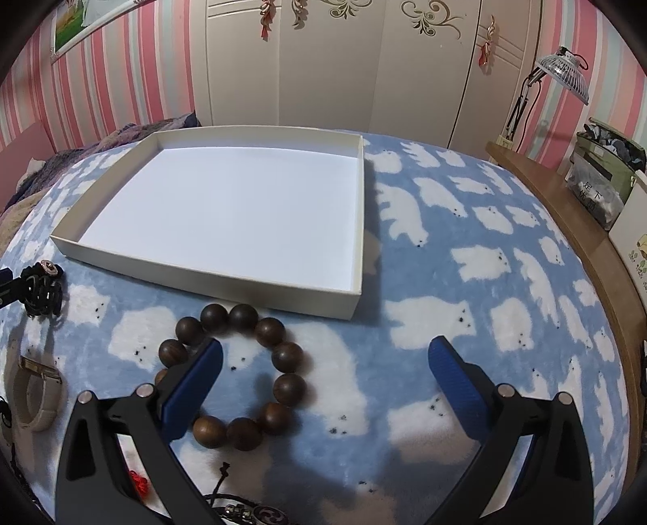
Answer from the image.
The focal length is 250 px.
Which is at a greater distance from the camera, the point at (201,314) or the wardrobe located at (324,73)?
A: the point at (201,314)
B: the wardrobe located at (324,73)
B
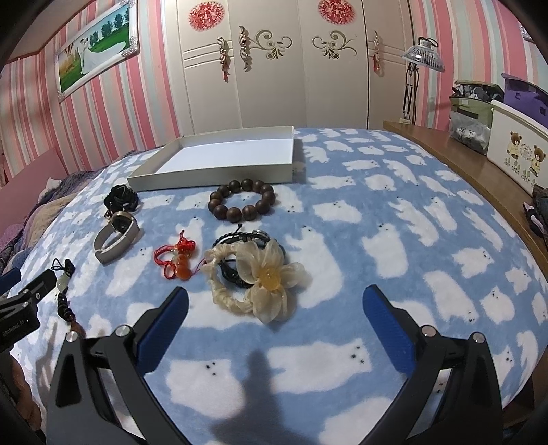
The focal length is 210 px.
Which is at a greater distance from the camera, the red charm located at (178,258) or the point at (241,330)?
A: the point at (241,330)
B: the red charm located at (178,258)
B
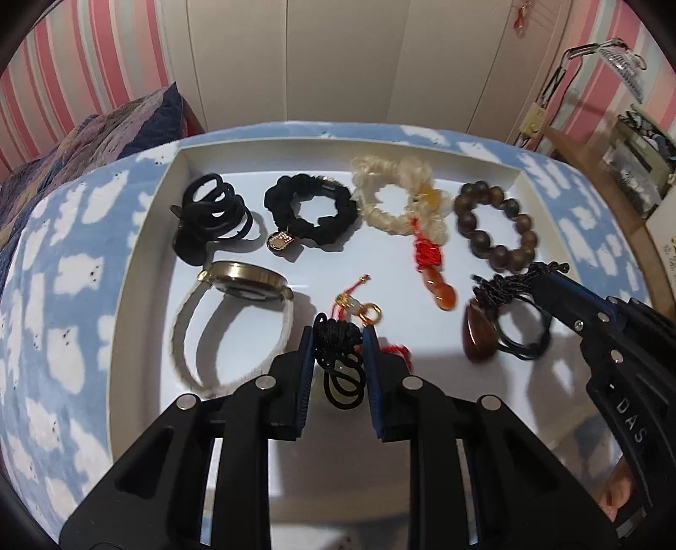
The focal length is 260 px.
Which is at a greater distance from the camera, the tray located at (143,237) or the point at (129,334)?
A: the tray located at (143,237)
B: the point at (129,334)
A
